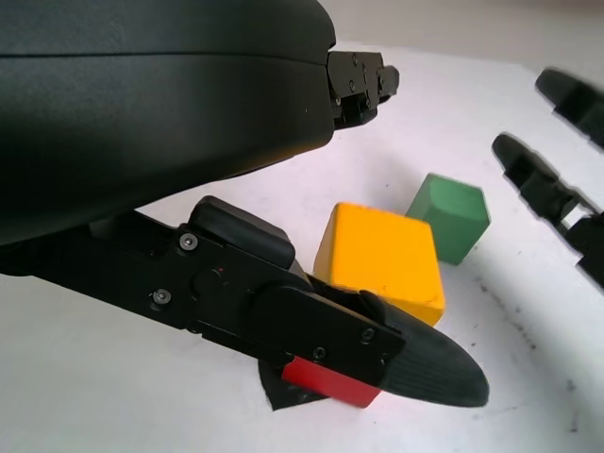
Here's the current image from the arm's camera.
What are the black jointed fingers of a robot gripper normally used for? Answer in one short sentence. They are used to grasp and hold objects.
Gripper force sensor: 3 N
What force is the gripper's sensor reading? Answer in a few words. 3 N
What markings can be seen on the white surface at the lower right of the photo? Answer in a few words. Dark smudges and scuff marks
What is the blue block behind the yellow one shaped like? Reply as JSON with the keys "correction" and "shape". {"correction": "The block behind the yellow one is green, not blue.", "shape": "cube"}
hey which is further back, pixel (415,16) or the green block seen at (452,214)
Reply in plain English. My answer is pixel (415,16).
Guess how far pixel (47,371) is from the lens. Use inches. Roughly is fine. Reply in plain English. That's 7 inches.
